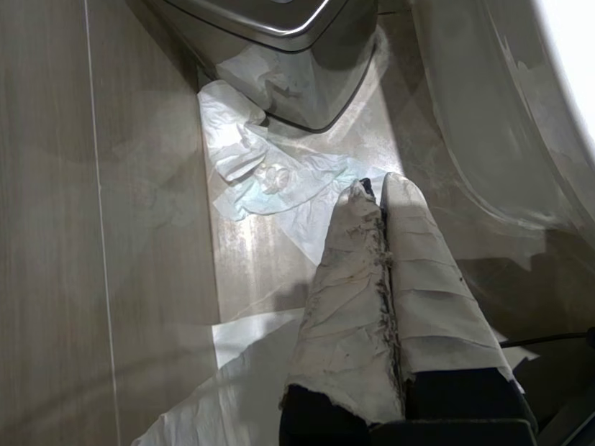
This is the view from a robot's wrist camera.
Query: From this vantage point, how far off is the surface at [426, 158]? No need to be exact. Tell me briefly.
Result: Around 655 millimetres.
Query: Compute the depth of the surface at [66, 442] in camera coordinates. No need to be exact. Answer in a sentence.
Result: It's about 327 millimetres away.
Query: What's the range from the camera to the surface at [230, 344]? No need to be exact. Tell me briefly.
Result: Looks like 628 millimetres.
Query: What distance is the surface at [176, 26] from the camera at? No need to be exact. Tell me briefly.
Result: About 483 millimetres from the camera.
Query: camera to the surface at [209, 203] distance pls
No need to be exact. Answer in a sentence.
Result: It's about 671 millimetres away.
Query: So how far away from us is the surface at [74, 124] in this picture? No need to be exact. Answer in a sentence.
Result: Its depth is about 380 millimetres.
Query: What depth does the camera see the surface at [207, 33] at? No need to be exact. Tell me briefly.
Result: 434 millimetres from the camera.
